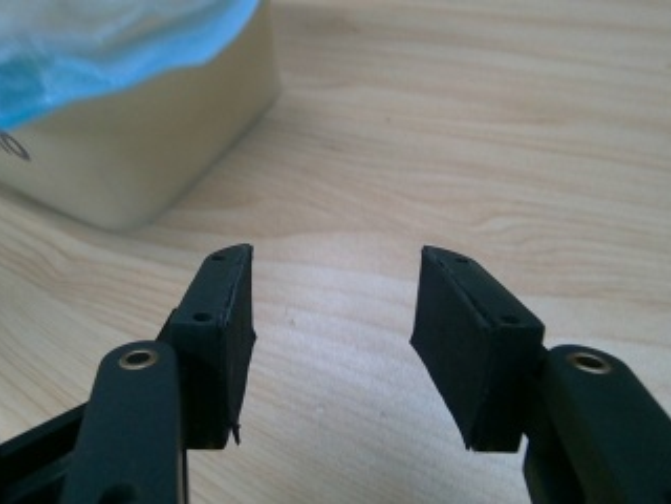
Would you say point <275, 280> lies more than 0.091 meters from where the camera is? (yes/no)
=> Yes
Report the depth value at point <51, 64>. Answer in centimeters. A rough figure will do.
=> 12 centimeters.
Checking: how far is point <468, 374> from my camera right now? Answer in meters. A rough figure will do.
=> I'd estimate 0.08 meters.
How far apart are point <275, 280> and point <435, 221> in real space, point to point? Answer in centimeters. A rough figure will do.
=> About 7 centimeters, straight-line.
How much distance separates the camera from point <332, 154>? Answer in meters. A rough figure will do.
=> I'd say 0.23 meters.
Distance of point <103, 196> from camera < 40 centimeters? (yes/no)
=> Yes
